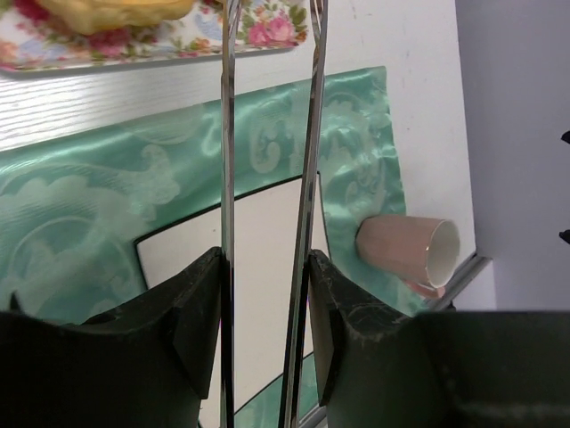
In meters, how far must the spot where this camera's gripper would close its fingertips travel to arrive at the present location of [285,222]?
0.235

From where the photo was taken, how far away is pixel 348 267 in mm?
474

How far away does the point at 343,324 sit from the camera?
0.233 ft

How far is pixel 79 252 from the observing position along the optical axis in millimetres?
269

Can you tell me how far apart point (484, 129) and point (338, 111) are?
40.1cm

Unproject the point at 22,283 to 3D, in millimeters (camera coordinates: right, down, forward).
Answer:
(-184, 47, 249)

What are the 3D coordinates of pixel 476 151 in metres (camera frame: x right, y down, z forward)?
(0.394, -0.132, 0.691)

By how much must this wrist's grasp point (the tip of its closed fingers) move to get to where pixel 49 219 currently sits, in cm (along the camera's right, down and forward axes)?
(-16.3, -1.5, 10.5)

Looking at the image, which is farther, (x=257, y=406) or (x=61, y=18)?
(x=257, y=406)

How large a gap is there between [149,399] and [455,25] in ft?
2.390

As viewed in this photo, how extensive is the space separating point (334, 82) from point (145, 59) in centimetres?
22.4

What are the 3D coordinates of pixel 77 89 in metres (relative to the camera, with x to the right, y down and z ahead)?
(-0.152, -0.096, 0.261)

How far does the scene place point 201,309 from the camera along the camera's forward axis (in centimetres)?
10.0

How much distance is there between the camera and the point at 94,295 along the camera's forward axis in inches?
11.03

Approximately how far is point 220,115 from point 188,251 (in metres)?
0.129

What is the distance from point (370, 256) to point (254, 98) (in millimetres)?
250

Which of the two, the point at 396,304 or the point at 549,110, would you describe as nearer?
the point at 396,304

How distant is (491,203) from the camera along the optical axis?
0.719 m

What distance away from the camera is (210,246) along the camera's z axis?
1.094ft

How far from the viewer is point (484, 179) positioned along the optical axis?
0.706 m

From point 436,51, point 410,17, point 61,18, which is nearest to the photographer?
point 61,18

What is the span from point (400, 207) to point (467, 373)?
526 millimetres

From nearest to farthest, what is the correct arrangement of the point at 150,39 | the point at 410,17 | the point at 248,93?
1. the point at 150,39
2. the point at 248,93
3. the point at 410,17

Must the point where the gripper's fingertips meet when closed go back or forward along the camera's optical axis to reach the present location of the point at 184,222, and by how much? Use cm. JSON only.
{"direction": "forward", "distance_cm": 16.0}

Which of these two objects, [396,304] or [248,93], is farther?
[396,304]

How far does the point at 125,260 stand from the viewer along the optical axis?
0.291m

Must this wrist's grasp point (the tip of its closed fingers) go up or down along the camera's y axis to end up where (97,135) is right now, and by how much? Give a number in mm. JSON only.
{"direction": "up", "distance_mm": 79}
